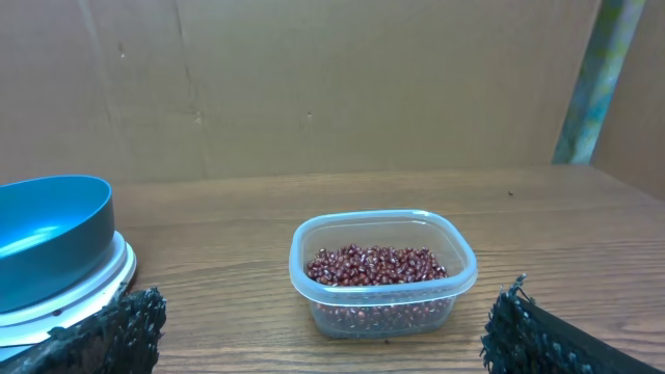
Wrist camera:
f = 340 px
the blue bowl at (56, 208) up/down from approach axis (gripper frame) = 11.2 centimeters down
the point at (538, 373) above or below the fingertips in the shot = below
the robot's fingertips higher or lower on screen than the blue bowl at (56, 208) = lower
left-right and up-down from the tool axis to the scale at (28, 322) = 26.3 centimeters left, 15.9 centimeters down
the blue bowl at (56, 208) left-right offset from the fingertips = 31.6 centimeters left
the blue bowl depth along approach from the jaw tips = 26.5 centimeters
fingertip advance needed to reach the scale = 14.2 centimeters
